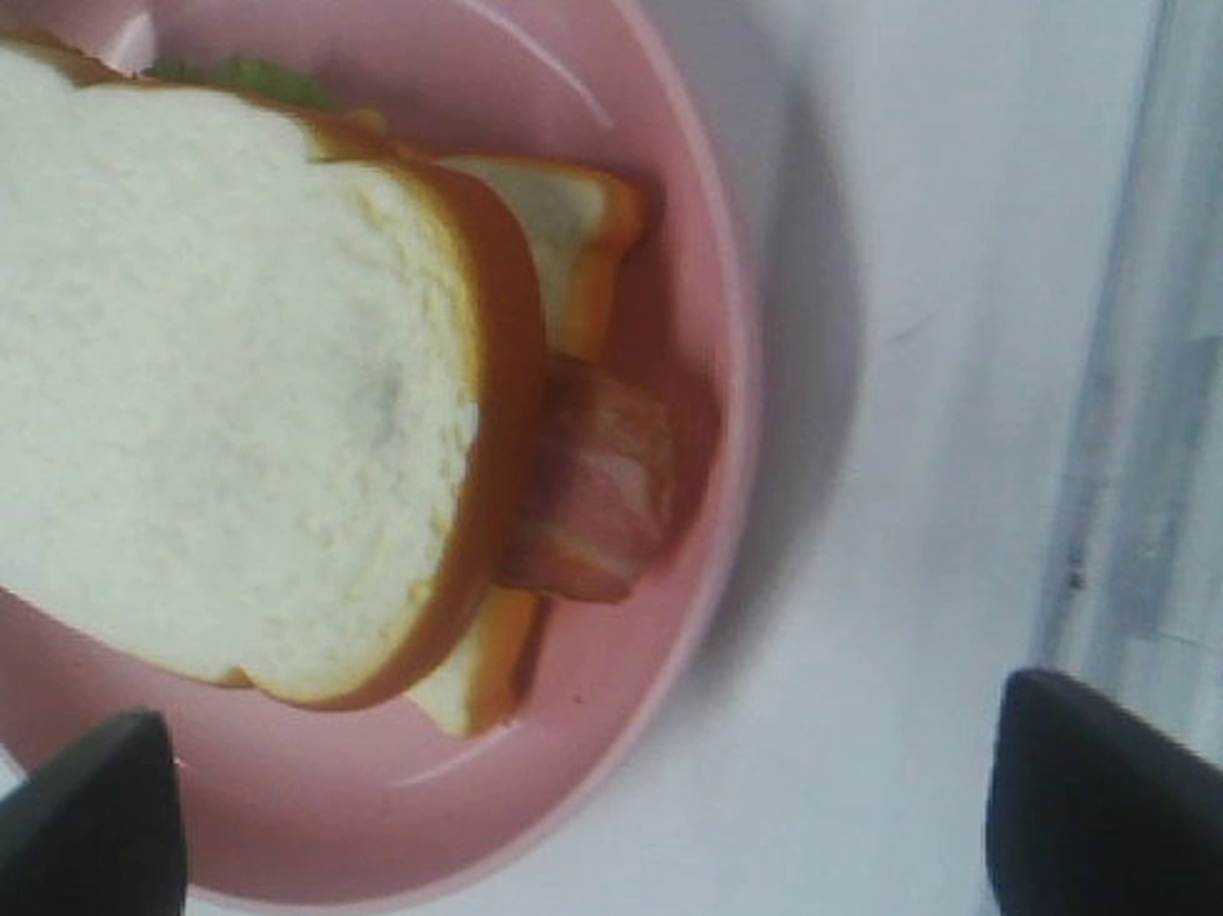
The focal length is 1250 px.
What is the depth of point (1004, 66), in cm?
21.1
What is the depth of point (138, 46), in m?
0.275
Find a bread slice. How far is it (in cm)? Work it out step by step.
Pixel: (223, 354)
Endpoints: (123, 650), (275, 105)
Size in the image = √((275 − 123)² + (650 − 105)²) = 566 px
True size ≈ 10.1 cm
Distance = focal length × true size ÷ size in the image = 1250 × 10.1 ÷ 566 = 22.3 cm
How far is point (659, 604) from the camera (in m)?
0.220
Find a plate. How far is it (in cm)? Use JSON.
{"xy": [473, 21], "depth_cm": 24.2}
